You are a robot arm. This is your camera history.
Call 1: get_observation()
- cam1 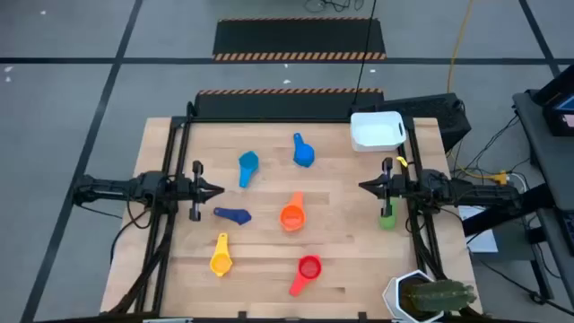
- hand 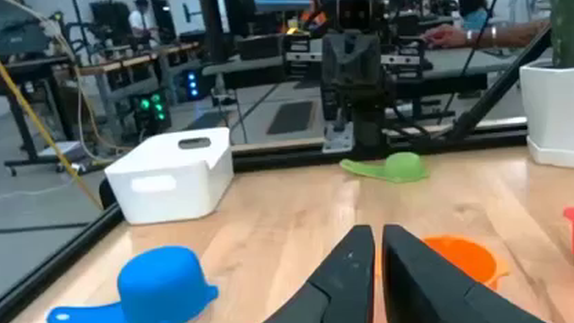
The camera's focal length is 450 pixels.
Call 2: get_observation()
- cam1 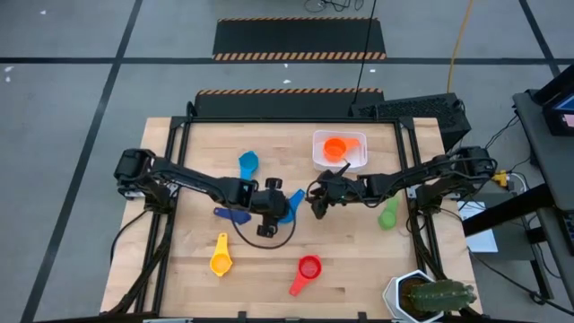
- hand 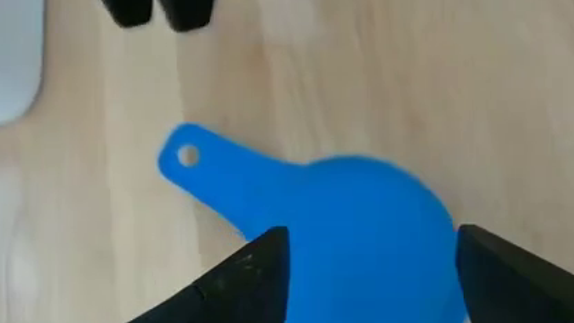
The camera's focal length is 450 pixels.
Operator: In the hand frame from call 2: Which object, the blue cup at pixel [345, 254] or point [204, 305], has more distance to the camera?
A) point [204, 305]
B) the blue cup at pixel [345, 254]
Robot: B
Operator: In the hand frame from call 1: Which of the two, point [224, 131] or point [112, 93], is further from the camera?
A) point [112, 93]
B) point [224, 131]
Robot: A
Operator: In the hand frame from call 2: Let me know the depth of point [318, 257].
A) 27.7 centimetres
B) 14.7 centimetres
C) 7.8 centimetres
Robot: B
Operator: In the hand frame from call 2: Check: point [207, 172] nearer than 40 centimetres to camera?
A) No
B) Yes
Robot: B
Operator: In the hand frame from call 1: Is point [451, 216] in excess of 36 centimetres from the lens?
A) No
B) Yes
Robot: B
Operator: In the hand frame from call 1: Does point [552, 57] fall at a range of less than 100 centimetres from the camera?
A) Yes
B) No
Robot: A
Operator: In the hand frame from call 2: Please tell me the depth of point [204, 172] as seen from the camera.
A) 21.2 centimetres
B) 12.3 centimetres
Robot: A
